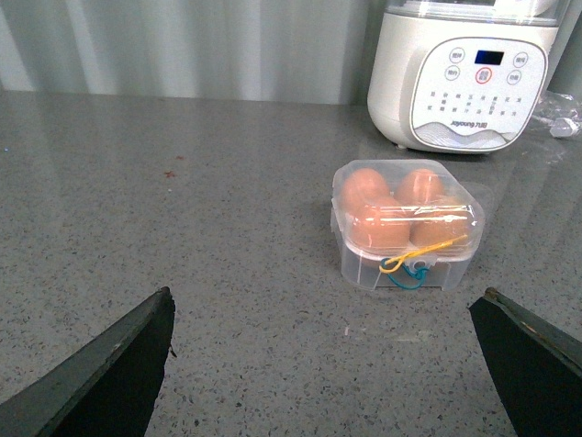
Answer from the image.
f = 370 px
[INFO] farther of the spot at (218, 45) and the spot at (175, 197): the spot at (218, 45)
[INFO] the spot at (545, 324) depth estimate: 0.082 metres
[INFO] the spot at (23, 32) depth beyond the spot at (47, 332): 0.421 metres
